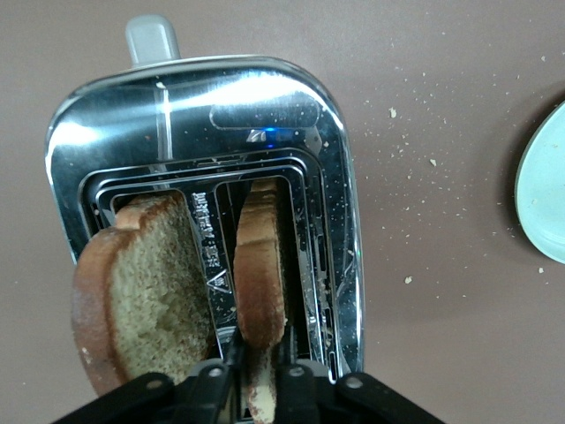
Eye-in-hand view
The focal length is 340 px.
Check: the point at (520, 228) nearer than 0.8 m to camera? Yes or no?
Yes.

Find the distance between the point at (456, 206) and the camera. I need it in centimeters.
It's roughly 35.7 cm from the lens.

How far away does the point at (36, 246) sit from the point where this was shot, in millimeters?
I'd estimate 367 mm.

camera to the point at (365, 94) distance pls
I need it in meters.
0.320 m, roughly.

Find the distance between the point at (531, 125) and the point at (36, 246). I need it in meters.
Estimated: 0.525 m.

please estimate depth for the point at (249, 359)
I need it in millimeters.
Somewhere near 142 mm.

